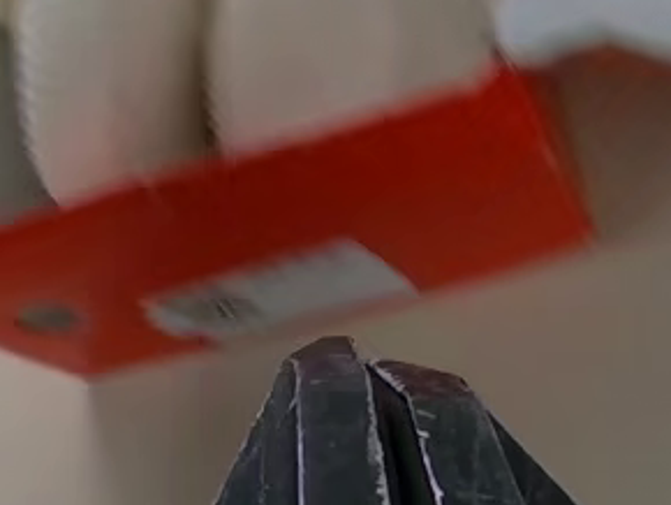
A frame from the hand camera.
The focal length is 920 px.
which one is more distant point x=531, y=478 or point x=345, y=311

point x=345, y=311

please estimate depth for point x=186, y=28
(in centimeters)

20.7cm

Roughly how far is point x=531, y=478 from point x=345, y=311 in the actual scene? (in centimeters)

13.9cm

